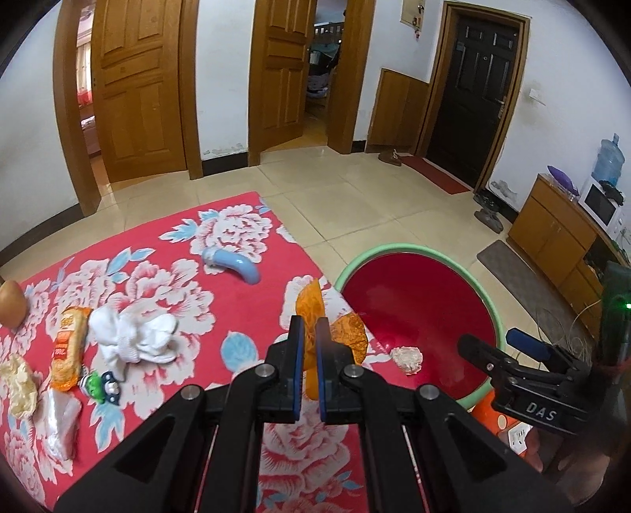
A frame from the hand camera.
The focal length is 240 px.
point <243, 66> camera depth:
1.14 meters
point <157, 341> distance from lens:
0.17 meters
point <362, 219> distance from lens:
1.34 meters
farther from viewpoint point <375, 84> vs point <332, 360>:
point <375, 84>
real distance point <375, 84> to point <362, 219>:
1.40 meters
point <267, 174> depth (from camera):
1.63 meters
